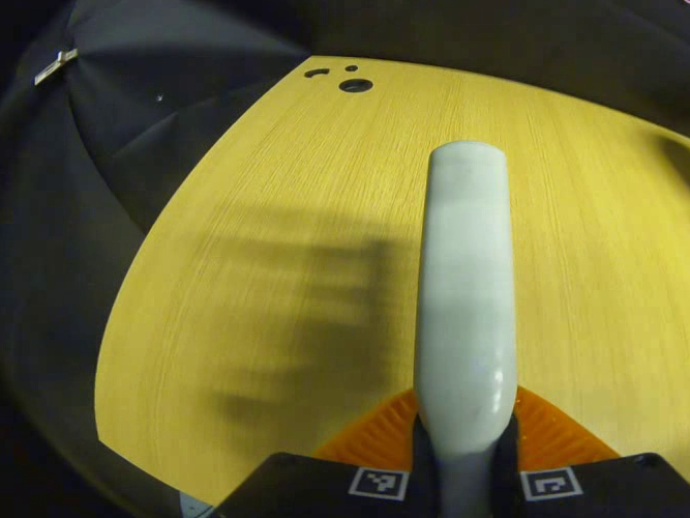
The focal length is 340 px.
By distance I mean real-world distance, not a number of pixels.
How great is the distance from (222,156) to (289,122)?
0.334ft

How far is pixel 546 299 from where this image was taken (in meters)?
0.235

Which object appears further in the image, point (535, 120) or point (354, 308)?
point (535, 120)

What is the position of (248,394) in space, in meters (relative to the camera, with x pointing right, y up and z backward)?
(-0.081, -0.113, -0.228)

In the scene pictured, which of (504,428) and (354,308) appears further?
(354,308)

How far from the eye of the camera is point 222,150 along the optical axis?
37.8 cm

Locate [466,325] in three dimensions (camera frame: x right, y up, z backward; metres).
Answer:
(0.040, -0.026, -0.105)

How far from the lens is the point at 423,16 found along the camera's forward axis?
1.263ft

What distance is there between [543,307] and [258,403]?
0.243 meters

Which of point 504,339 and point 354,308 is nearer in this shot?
point 504,339

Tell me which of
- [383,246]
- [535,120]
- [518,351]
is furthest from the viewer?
[535,120]

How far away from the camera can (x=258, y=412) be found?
0.219 m

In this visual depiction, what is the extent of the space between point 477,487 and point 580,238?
11.44 inches

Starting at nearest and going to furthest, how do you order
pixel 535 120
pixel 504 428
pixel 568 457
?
pixel 568 457
pixel 504 428
pixel 535 120

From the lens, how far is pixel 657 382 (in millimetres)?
172

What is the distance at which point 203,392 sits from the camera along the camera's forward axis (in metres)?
0.230

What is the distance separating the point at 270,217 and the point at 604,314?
32.6 cm

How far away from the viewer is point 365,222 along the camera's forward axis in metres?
0.305

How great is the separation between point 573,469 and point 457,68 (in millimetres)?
626

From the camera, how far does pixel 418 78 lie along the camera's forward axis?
46.3 centimetres

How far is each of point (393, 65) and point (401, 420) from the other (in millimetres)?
595

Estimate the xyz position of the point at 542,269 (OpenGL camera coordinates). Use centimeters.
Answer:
(17.1, -1.3, -25.2)

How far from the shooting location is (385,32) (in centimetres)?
43.8
